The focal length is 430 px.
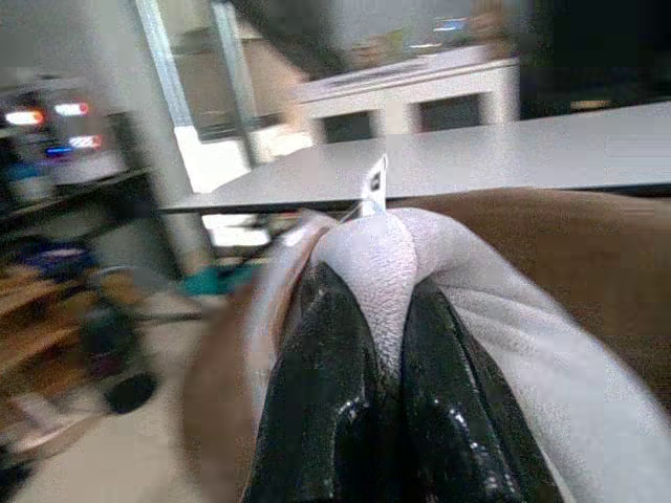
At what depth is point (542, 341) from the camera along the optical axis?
11.1cm

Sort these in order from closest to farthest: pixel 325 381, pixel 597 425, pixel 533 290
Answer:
pixel 325 381 < pixel 597 425 < pixel 533 290

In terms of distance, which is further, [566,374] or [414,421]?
[566,374]

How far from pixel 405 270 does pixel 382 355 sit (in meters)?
0.016

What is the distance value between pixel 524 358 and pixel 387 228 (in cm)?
5.1

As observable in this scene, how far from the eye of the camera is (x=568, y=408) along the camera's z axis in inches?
3.68

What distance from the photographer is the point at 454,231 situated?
11.3 centimetres

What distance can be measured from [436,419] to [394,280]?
0.025m

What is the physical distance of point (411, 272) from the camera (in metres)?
0.076

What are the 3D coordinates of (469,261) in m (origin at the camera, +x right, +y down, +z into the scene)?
(0.036, 0.003, 0.114)

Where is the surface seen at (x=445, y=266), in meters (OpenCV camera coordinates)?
(0.026, 0.004, 0.100)

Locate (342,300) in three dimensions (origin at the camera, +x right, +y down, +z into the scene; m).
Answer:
(0.001, 0.009, 0.072)

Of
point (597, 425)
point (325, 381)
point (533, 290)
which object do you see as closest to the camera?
point (325, 381)

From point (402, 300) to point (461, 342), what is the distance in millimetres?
12

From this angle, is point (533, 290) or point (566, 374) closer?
point (566, 374)

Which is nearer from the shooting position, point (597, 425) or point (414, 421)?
point (414, 421)

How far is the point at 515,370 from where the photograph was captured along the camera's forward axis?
0.099 meters

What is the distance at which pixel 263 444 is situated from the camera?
2.23 inches

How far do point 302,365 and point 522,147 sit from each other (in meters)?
0.972

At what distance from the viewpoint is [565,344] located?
0.373 feet

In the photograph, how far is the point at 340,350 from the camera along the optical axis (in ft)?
0.208

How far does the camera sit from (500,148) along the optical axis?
0.929m
